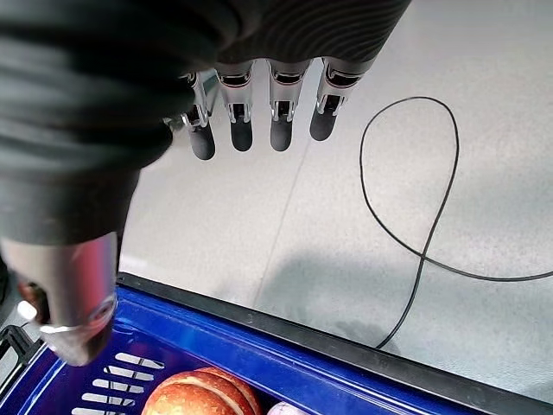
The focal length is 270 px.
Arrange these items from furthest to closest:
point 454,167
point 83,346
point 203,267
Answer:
point 203,267 > point 454,167 > point 83,346

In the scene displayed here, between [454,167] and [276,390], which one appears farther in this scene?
[454,167]

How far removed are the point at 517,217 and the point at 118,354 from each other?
624 millimetres

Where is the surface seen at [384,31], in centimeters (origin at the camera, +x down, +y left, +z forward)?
(-4.7, -3.0, 6.9)

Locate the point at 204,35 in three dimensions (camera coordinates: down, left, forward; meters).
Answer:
(-0.034, 0.011, 0.050)

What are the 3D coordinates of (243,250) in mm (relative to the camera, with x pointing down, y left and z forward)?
(80, 58, 750)

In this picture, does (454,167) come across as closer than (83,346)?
No

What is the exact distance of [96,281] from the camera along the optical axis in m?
0.066

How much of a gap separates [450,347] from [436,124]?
0.503m

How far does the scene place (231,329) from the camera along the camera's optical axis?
189 mm

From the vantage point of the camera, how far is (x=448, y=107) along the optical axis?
66.6 cm

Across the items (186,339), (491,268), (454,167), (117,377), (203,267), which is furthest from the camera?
(203,267)

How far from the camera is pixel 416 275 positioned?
507 mm

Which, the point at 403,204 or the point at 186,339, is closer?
the point at 186,339

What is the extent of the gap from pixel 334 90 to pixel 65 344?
0.135m

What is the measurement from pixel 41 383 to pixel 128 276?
0.335 ft

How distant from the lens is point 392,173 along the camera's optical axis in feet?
2.134

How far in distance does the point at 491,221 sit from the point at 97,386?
62.5 cm

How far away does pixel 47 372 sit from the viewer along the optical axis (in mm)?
220

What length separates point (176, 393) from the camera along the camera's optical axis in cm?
26.3

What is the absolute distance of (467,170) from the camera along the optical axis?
0.564 metres

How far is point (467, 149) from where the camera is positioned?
58.8 centimetres

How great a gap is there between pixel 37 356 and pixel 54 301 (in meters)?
0.222
